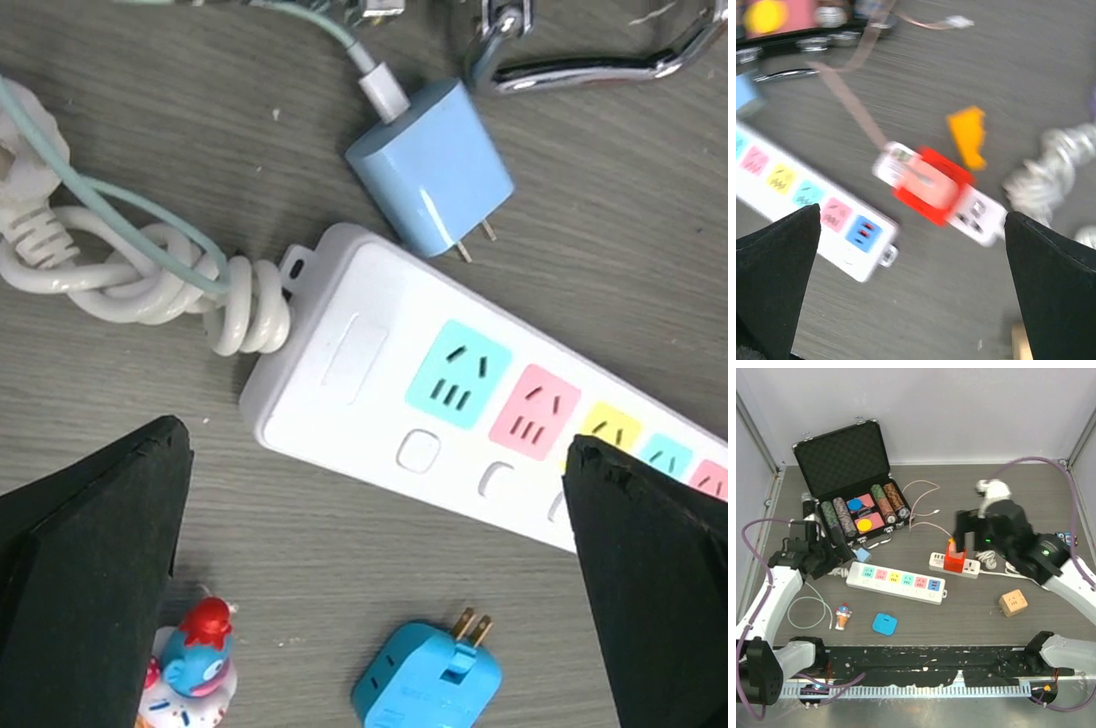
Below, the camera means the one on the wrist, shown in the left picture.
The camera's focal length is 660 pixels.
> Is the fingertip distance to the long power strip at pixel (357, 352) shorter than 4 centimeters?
No.
